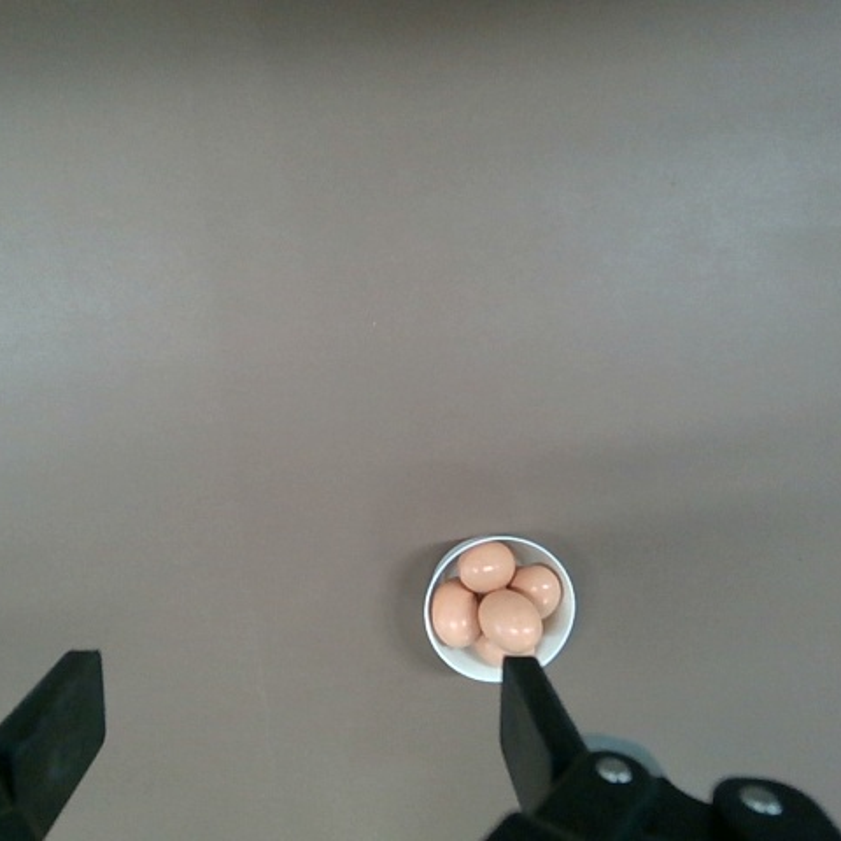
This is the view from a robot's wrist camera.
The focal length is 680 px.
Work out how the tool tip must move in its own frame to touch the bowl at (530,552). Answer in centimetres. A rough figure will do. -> The hand-frame displacement from the fingertips to the bowl at (530,552) is 16 cm to the right, 9 cm down and 37 cm forward.
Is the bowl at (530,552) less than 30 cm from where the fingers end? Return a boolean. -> False
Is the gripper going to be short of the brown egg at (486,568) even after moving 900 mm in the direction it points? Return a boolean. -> False
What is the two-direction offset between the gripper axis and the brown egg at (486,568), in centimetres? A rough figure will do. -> The gripper should go 12 cm to the right and 9 cm down.
